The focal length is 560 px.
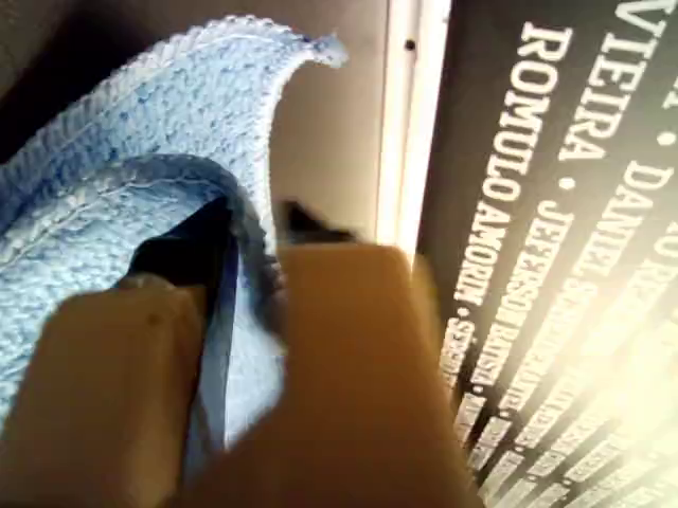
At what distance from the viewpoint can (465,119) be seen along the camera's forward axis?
0.382m

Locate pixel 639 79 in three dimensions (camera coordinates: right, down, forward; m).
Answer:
(0.185, -0.106, 0.318)

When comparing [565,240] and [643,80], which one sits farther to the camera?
[565,240]

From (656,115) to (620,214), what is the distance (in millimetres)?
90

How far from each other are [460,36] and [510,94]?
52mm

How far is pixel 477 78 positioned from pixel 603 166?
4.22 inches

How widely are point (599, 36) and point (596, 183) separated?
0.114m

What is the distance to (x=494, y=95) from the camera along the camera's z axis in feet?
1.181

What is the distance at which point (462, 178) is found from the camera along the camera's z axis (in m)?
0.428

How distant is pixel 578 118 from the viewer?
0.351 m

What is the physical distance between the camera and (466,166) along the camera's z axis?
0.417 m

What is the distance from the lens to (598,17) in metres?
0.300

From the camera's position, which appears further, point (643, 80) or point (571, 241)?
point (571, 241)

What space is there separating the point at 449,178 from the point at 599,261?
142 mm

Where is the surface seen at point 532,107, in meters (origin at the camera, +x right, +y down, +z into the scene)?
(0.138, -0.100, 0.357)

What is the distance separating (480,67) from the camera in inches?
13.66

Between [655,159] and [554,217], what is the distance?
0.086m

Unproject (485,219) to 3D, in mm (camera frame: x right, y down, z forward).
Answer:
(138, -36, 456)

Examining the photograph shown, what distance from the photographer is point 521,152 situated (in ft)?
1.276

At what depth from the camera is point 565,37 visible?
0.313m
